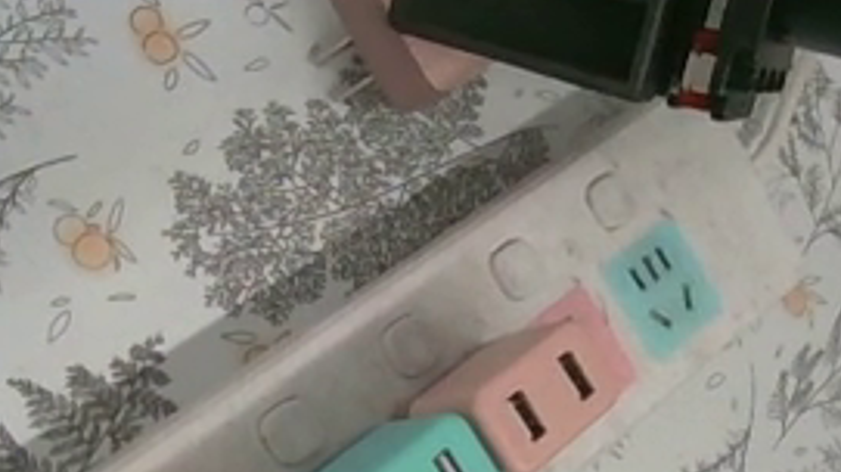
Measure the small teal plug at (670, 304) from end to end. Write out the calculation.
Actual size ≈ 3.6 cm
Edges: (626, 245), (695, 337)
Size in the image = √((695 − 626)² + (337 − 245)²) = 115 px
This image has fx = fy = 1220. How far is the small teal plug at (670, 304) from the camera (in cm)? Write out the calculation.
Depth = focal length × actual size ÷ size in the image = 1220 × 3.6 ÷ 115 = 38.2 cm
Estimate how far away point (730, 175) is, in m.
0.395
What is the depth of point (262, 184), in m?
0.345
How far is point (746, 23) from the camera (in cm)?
28.2
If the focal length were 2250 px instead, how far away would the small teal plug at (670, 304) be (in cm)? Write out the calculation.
Depth = focal length × actual size ÷ size in the image = 2250 × 3.6 ÷ 115 = 70.4 cm
